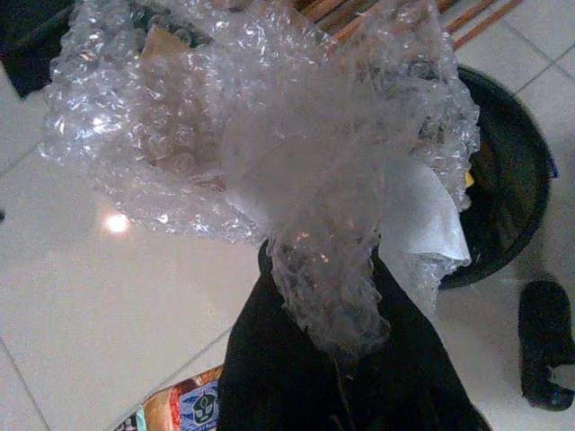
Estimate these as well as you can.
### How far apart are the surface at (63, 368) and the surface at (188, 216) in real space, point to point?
Estimated: 760 mm.

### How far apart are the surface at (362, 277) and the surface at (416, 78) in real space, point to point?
Estimated: 77 mm.

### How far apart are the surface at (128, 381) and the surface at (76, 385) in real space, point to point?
Estimated: 108 mm.

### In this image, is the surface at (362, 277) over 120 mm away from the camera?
nope

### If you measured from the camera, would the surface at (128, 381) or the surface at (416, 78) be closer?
That's the surface at (416, 78).

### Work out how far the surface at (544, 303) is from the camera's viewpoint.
It's roughly 561 mm from the lens.

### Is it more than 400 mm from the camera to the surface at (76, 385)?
yep

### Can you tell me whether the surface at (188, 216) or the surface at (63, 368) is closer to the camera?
The surface at (188, 216) is closest.

